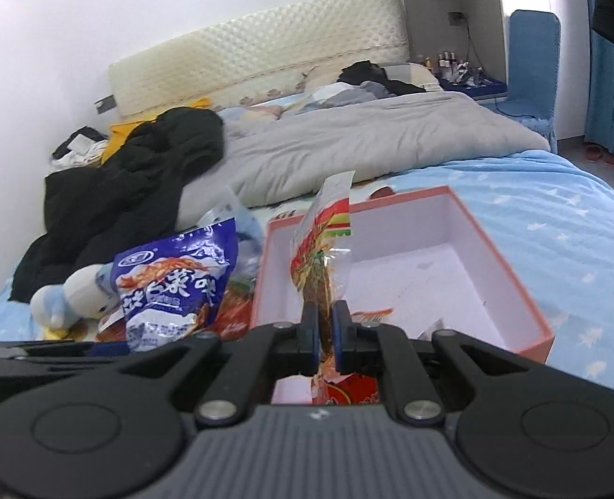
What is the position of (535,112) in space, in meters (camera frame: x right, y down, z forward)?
(1.109, -0.652, 1.337)

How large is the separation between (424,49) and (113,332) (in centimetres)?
207.1

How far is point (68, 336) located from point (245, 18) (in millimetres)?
1779

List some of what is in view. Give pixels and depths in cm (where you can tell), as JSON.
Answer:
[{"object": "pink box", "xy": [466, 265], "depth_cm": 51.1}, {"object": "black coat", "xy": [128, 189], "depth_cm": 79.4}, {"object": "clear red-and-yellow snack pack", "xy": [323, 260]}, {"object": "grey duvet", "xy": [363, 142], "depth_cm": 85.4}, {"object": "plush penguin", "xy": [76, 297], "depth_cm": 57.1}]

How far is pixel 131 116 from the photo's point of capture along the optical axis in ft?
6.03

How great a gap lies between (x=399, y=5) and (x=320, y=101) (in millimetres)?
1001

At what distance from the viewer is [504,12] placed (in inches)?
49.07

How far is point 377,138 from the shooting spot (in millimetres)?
853

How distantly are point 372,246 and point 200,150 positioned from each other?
0.52 meters

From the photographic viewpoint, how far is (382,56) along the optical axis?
1748 mm

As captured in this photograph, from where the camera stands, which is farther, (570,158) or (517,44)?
(570,158)

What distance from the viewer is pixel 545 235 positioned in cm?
52.5

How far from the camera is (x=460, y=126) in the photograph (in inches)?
32.07

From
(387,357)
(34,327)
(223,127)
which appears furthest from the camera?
(223,127)

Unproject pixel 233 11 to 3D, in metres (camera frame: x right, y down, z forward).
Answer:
(-0.438, -1.346, 1.622)

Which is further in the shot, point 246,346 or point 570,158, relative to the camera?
point 570,158

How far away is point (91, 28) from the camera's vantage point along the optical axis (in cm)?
154.2

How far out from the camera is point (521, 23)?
1.18 meters
